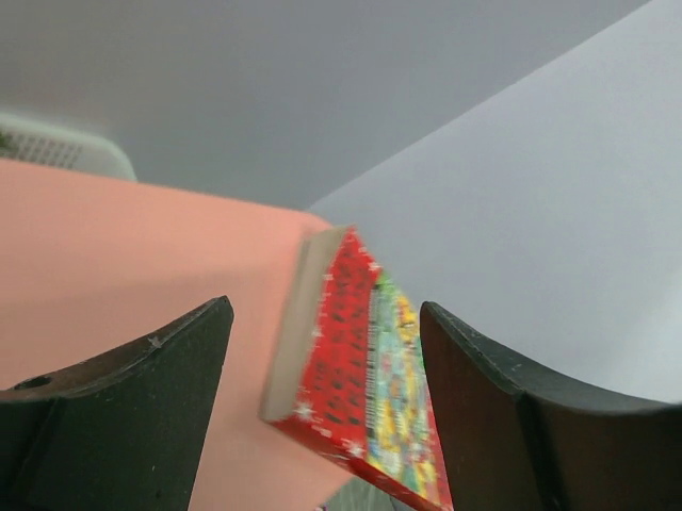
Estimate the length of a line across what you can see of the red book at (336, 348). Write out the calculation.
Actual size ≈ 15.5 cm
Edge pixels: (315, 236), (360, 477)
Size in the image = √((360 − 315)² + (477 − 236)²) = 245 px
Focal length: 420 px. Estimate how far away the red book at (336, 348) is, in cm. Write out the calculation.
Distance from the camera = focal length × actual size / size in the image = 420 × 15.5 / 245 = 26.6 cm
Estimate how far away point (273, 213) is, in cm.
28.8
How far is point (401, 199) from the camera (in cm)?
87.0
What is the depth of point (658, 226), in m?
0.665
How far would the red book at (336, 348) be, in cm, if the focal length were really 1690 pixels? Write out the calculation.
Distance from the camera = focal length × actual size / size in the image = 1690 × 15.5 / 245 = 106.9 cm
